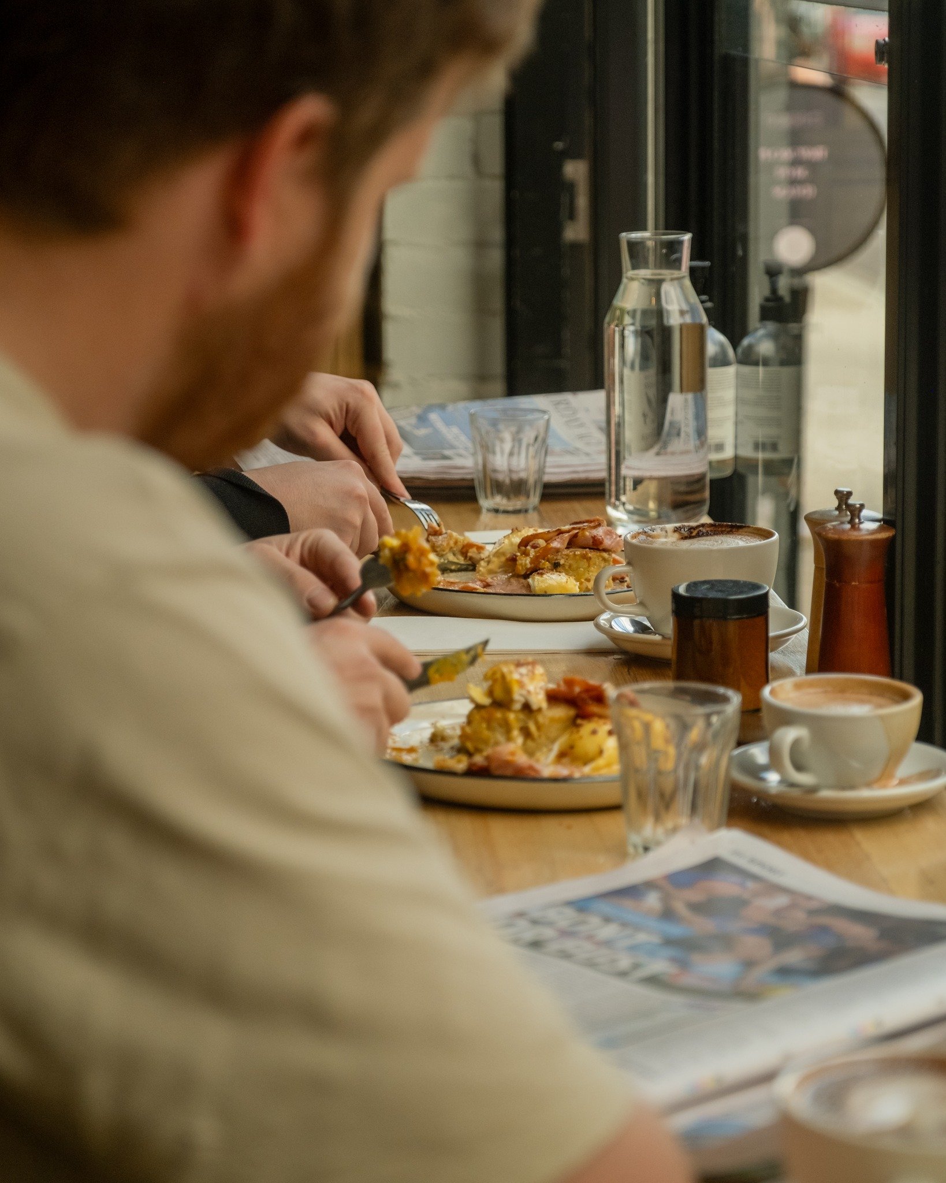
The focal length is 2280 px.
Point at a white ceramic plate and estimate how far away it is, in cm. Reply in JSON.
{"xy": [506, 600], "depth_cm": 179.0}
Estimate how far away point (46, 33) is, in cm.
106.0
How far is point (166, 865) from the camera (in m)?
0.986
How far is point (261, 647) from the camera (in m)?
1.005
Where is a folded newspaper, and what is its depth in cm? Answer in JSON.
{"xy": [455, 447], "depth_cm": 238.8}
